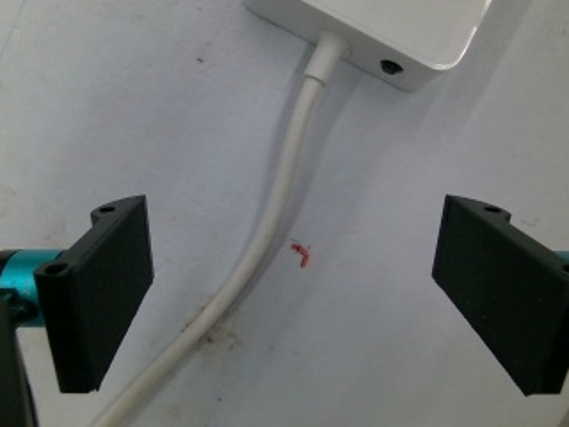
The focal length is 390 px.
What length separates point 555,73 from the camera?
0.565ft

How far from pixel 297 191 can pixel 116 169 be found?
0.258ft

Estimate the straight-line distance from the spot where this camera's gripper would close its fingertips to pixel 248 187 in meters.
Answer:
0.059

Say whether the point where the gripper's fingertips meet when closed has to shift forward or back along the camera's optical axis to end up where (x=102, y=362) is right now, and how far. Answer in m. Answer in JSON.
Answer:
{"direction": "back", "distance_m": 0.038}

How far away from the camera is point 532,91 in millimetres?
172

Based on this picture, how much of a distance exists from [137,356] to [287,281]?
75 mm

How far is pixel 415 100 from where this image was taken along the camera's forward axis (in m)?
0.169

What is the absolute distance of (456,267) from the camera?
0.104 metres

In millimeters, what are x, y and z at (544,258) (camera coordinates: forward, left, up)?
(76, -49, -9)

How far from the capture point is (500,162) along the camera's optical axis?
0.571 ft

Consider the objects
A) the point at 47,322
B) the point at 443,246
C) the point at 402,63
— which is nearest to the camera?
the point at 47,322

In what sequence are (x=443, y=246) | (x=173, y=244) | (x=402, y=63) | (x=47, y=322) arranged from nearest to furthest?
(x=47, y=322) < (x=443, y=246) < (x=402, y=63) < (x=173, y=244)

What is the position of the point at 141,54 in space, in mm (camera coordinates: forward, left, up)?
(158, 60, 67)

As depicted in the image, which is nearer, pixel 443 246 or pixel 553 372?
pixel 553 372

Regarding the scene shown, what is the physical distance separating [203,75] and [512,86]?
0.435 feet

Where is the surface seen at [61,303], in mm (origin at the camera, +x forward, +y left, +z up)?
(67, 40, -16)

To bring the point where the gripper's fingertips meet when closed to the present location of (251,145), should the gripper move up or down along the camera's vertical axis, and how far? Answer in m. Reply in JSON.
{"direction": "up", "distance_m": 0.037}

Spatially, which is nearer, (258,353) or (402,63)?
(402,63)

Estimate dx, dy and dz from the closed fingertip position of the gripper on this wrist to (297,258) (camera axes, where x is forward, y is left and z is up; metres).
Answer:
(0.057, -0.003, -0.012)

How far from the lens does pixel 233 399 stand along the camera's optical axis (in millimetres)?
174

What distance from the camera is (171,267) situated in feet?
0.548

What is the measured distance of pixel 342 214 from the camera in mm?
171

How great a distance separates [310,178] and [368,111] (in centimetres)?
3.8

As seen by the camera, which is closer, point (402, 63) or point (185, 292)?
point (402, 63)

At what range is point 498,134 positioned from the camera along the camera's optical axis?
0.173m

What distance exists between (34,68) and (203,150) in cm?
7.9

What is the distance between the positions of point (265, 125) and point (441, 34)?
7.3cm
